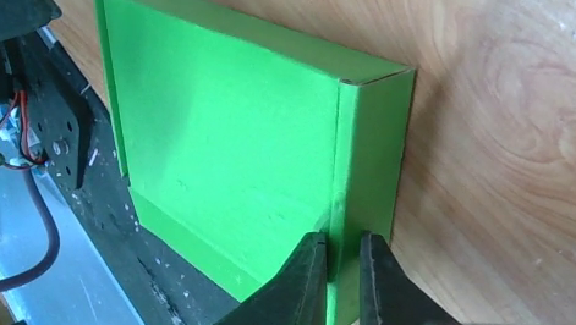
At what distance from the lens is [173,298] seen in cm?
30.1

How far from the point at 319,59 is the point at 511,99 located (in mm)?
48

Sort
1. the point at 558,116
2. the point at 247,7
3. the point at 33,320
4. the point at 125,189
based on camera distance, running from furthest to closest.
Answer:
1. the point at 33,320
2. the point at 125,189
3. the point at 247,7
4. the point at 558,116

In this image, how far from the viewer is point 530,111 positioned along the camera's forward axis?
0.114 m

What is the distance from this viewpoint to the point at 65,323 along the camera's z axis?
529mm

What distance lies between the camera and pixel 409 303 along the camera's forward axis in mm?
89

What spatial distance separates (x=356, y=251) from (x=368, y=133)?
0.117 feet

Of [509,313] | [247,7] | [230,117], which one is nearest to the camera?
[509,313]

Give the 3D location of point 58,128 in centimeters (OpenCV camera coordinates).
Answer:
(-14.0, -2.0, 33.8)

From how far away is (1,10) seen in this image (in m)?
0.196

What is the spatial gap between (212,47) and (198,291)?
0.160 metres

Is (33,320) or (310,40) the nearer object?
(310,40)

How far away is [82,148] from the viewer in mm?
322

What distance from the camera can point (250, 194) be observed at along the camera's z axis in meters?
0.163

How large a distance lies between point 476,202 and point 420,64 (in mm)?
39

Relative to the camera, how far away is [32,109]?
1.186 ft

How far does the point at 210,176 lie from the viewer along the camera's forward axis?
0.579 feet

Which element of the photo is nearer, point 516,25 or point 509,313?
point 516,25

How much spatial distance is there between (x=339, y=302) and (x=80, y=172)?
0.779ft

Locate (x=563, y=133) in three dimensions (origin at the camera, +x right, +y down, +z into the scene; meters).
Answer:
(0.060, -0.006, 0.109)

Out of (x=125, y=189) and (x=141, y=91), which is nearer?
(x=141, y=91)

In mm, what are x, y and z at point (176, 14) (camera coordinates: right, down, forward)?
(-34, -45, 167)
